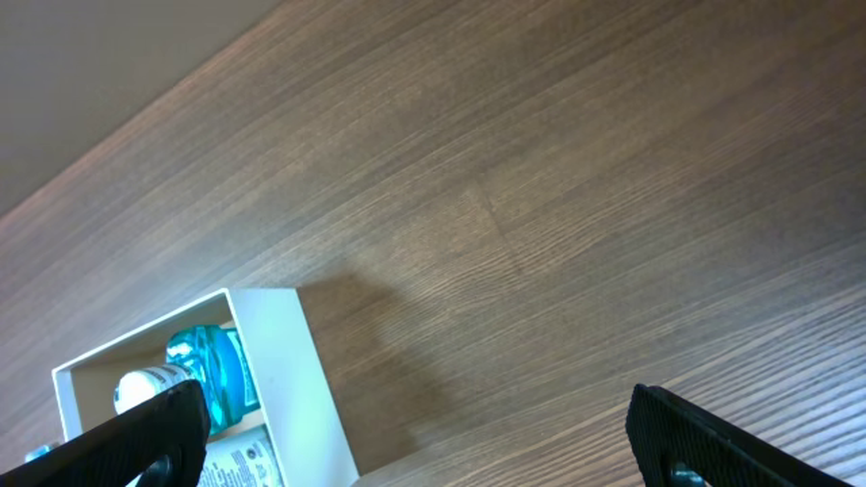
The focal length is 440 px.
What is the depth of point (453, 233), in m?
0.40
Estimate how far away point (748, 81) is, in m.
0.35
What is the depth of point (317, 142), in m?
0.45
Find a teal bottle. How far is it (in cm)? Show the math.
Position in the image: (203, 349)
Opposite edges: (191, 328), (243, 415)
Size in pixels = √((243 − 191)² + (415 − 328)²) = 101 px
Physical size ≈ 7.2 cm
Depth = focal length × physical size ÷ size in pixels = 440 × 7.2 ÷ 101 = 31.4 cm
